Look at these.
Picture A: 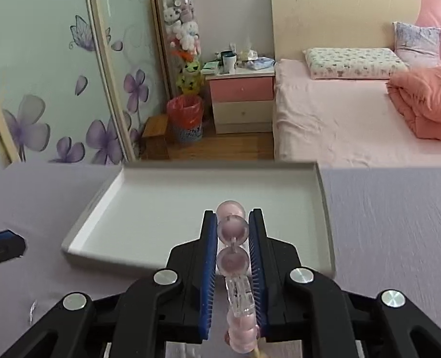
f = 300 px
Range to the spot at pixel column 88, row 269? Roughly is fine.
~349 millimetres
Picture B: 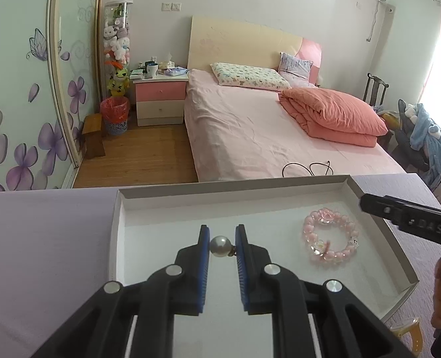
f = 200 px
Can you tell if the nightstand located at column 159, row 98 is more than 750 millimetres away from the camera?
yes
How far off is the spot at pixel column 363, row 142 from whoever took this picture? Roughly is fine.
~1149 millimetres
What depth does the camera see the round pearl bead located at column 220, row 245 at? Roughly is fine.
~117 millimetres
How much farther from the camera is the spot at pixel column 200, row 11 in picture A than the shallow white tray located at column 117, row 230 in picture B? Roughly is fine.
1839 millimetres
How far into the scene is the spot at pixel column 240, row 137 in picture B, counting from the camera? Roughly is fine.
~967 millimetres
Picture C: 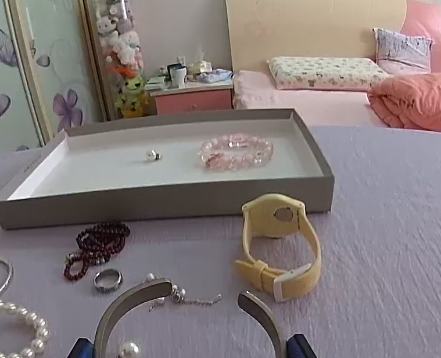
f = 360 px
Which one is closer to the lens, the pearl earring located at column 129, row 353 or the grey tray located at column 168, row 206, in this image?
the pearl earring
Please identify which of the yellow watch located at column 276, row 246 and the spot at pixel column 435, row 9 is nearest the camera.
the yellow watch located at column 276, row 246
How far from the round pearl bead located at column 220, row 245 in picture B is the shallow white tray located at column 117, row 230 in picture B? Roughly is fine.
~110 millimetres
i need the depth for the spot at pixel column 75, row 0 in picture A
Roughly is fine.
~1141 millimetres
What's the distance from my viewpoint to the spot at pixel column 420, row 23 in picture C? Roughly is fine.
~2009 millimetres
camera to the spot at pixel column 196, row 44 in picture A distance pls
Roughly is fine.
~2021 millimetres
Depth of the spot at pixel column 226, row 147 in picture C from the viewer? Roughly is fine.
~439 millimetres
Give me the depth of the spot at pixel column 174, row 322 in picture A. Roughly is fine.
~65 millimetres
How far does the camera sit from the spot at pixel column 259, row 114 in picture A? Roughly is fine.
~2052 millimetres
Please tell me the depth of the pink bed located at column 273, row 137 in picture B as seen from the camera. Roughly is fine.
~1015 millimetres
